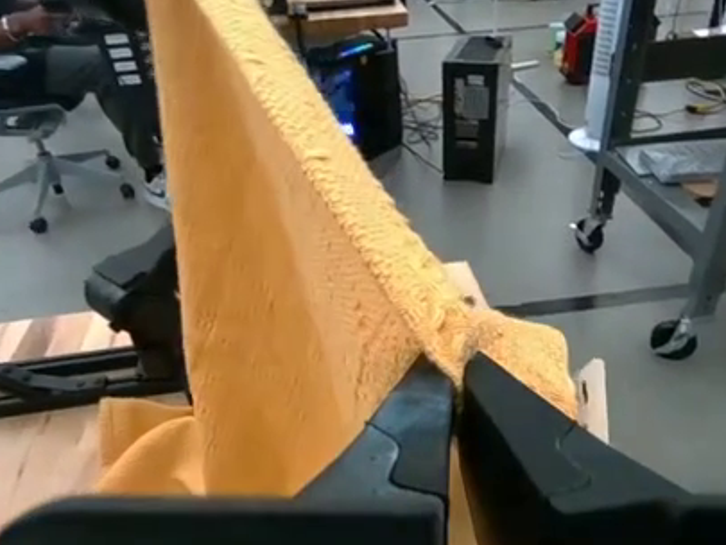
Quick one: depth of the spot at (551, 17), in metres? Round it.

4.80 metres from the camera.

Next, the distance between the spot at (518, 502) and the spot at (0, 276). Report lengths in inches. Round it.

Somewhere around 105 inches.

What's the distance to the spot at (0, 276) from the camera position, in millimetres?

Depth: 2327 millimetres.

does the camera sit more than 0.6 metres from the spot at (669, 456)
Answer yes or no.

Yes.

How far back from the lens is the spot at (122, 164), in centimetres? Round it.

Its depth is about 301 centimetres.

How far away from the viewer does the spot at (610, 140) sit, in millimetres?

1839 millimetres or so.

